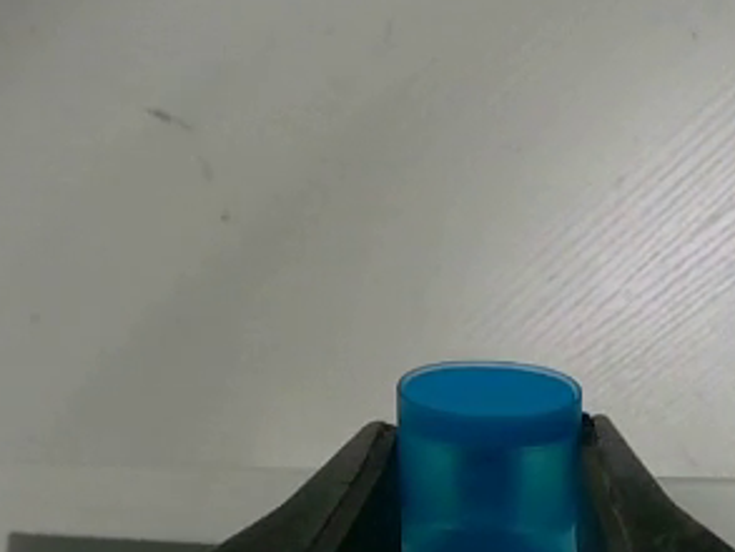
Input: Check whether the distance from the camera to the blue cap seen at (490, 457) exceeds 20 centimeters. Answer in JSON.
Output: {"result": false}
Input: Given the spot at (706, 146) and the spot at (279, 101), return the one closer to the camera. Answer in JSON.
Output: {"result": "spot at (706, 146)"}
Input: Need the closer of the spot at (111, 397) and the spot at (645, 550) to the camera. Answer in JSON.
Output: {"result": "spot at (645, 550)"}
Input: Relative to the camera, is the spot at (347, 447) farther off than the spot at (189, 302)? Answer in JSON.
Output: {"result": false}
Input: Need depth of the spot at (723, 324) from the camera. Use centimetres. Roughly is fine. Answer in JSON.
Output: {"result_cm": 31}
